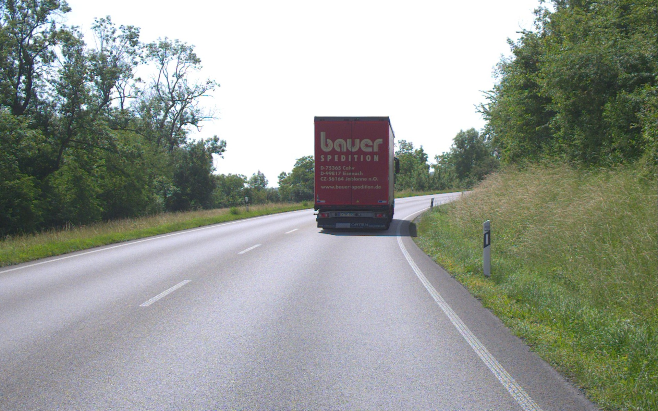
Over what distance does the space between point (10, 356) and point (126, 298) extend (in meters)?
5.56

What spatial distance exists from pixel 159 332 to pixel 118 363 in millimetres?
2166

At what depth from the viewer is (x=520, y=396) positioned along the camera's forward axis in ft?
28.5

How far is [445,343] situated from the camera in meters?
11.7

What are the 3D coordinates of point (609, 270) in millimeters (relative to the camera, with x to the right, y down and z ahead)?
(4479, 1089, 18585)

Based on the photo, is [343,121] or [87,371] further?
[343,121]

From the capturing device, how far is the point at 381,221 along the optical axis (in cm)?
3912

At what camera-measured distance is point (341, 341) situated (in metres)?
11.8

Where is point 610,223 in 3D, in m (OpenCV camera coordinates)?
(5.07, 0.39, 21.03)

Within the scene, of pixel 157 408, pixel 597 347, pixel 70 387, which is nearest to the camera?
pixel 157 408

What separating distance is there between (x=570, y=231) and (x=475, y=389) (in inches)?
611

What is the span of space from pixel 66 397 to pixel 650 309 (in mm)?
7987

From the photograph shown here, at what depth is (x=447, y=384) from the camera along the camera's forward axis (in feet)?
30.2

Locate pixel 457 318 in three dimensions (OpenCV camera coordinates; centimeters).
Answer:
(153, 137, 1386)

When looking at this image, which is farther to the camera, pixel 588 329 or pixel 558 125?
pixel 558 125

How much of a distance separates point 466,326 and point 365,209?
2944 centimetres

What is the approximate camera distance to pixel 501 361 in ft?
34.4

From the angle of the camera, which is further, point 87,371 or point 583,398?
point 87,371

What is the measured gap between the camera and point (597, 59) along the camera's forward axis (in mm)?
29574

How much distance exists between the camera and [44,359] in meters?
10.5

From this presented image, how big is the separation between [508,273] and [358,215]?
1868 cm

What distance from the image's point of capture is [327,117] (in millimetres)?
39088

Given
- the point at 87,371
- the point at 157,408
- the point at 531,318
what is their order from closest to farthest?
the point at 157,408 < the point at 87,371 < the point at 531,318
